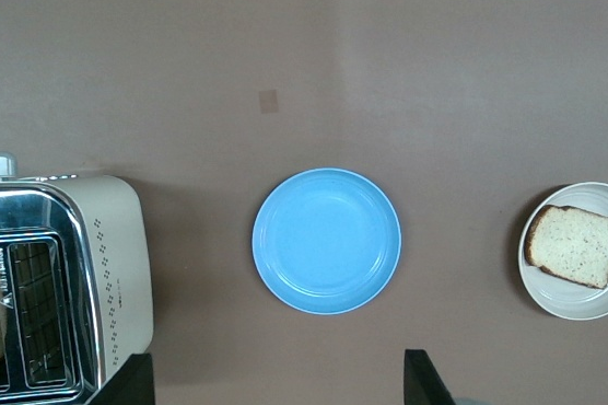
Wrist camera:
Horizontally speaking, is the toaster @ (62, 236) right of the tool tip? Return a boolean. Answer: False
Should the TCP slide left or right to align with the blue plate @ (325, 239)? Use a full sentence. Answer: In this image, the blue plate @ (325, 239) sits on the gripper's right.
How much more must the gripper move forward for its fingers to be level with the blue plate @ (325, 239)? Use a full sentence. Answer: Along the gripper's pointing direction, the blue plate @ (325, 239) lies ahead of the fingertips by 41.6 centimetres.
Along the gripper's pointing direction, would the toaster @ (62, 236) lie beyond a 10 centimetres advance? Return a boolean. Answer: True
